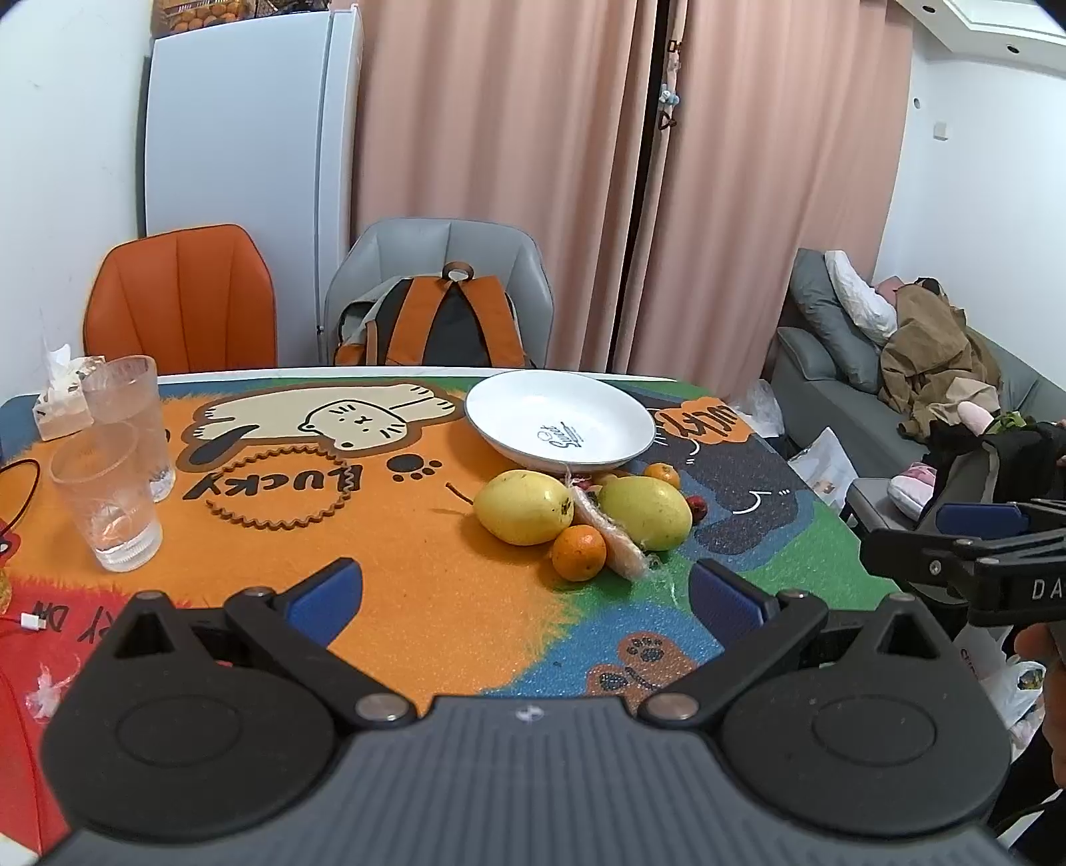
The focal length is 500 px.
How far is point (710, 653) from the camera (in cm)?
32.0
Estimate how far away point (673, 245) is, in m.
1.691
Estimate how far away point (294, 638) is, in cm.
7.4
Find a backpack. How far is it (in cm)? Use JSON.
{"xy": [442, 320], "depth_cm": 89.2}
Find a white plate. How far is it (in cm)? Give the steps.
Location: (557, 422)
Endpoints: (465, 411), (654, 433)
Apparent span = sqrt((654 - 465)^2 + (433 - 411)^2) = 190 px
True span ≈ 19.9 cm
Distance from the camera = focal length * true span / apparent span = 500 * 19.9 / 190 = 52.4 cm
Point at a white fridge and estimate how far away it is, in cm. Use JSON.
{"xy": [250, 121], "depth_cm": 83.8}
